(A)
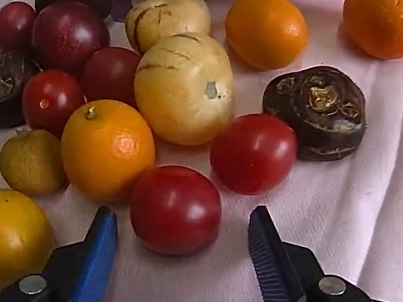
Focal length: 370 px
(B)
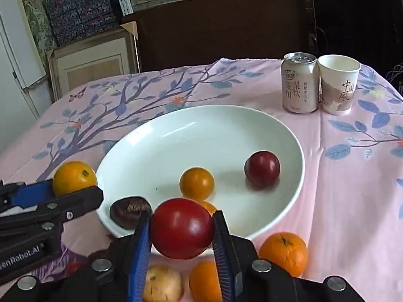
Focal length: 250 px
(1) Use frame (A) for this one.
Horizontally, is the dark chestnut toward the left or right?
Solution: Right
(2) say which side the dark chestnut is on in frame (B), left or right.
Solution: Left
